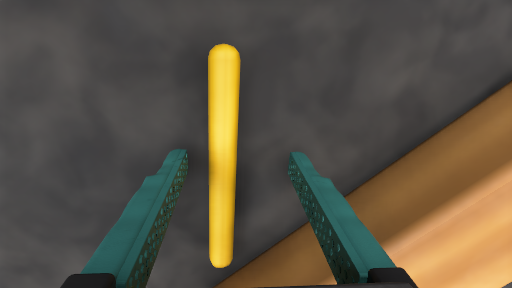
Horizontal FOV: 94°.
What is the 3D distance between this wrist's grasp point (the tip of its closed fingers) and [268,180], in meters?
0.03

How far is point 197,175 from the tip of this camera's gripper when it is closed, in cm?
3.1

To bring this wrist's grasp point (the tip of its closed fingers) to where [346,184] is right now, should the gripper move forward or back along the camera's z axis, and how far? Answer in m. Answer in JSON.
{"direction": "forward", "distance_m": 0.019}

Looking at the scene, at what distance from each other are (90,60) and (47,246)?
5.58 inches

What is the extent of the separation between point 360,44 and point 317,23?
0.03 m

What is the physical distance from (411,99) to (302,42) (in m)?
0.09

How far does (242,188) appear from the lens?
0.18 metres

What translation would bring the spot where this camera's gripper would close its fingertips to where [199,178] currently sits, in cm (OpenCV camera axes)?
(-2.8, 1.2, 0.2)

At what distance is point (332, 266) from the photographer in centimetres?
9.4

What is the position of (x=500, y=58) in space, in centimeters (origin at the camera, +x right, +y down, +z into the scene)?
(16.6, -5.8, 16.3)

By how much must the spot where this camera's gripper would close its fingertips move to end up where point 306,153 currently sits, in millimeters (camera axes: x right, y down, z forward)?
(48, -5, 5)

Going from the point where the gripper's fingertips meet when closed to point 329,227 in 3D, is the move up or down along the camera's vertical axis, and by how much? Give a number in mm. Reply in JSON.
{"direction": "down", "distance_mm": 22}

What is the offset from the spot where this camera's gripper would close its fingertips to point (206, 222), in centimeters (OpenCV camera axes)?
(-2.6, 4.8, 1.7)

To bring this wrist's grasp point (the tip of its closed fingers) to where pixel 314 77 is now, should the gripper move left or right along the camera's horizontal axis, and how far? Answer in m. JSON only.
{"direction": "right", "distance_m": 0.049}

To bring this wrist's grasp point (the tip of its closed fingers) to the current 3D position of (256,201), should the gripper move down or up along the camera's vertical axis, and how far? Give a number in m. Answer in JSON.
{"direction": "down", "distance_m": 0.032}

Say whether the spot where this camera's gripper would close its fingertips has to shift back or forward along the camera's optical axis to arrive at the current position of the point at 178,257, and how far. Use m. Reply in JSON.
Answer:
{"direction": "forward", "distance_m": 0.026}

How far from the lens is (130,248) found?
7.9cm

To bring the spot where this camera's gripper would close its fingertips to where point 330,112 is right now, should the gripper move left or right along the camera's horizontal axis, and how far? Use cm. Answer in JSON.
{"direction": "right", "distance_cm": 6.2}

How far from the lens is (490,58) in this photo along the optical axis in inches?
6.39

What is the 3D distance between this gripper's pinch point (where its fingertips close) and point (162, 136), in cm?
5.3
